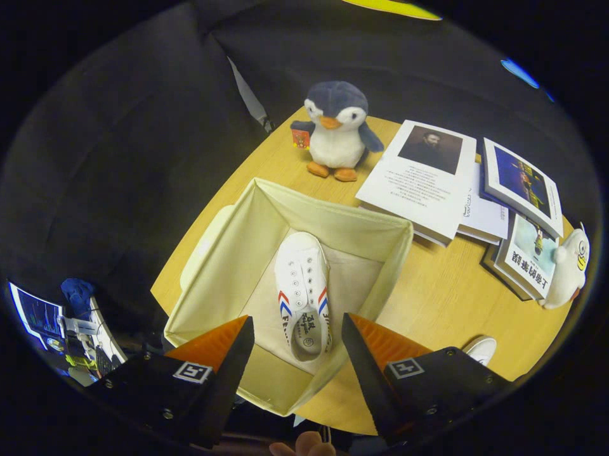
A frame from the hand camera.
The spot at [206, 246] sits 453 mm from the camera.
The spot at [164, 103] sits 488 mm from the camera.
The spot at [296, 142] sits 416 mm from the camera.
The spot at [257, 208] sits 278 mm from the camera.
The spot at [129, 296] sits 703 mm from the camera.
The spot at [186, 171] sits 742 mm from the camera.
